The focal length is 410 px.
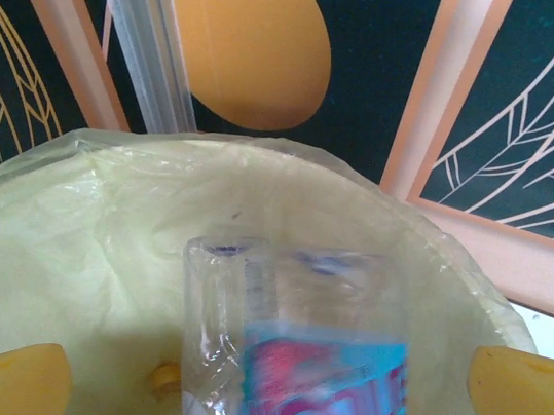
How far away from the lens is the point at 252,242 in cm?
21.5

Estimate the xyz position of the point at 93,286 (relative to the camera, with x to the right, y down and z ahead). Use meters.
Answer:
(-0.110, 0.047, 0.238)

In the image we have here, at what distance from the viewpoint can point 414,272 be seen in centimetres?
16.4

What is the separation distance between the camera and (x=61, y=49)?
0.305 meters

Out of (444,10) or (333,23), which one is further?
(333,23)

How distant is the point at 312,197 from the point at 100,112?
0.259 m

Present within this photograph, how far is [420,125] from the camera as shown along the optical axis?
14.03 inches

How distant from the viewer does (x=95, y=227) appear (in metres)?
0.212

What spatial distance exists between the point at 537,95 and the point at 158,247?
0.285 meters

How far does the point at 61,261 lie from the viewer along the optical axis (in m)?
0.214

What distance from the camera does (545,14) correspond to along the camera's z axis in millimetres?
262

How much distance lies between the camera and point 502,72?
29.7cm

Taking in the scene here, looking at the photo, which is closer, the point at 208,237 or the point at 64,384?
the point at 64,384

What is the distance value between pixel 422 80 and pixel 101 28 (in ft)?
0.874

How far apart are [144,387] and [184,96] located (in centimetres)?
29.2

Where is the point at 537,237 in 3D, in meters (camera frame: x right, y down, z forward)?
(0.250, 0.029, 0.396)
